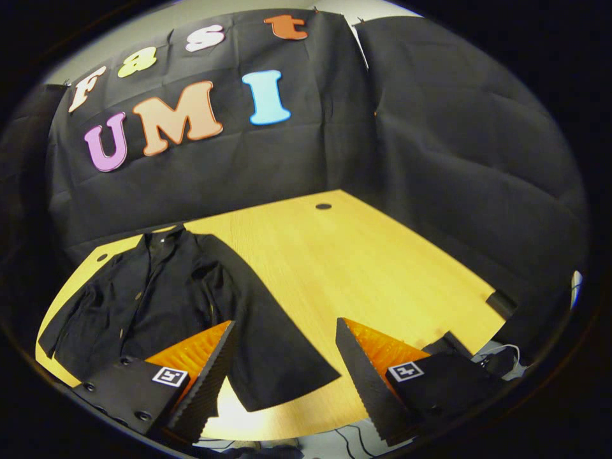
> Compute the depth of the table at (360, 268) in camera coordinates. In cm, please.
It's 37.3 cm away.
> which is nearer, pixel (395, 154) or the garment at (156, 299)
Should be the garment at (156, 299).
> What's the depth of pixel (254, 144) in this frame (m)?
About 0.754 m from the camera.
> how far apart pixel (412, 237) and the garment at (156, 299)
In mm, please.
Roughly 567 mm.
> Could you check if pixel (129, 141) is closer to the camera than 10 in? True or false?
False
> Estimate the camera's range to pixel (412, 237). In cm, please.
Around 46.0 cm.
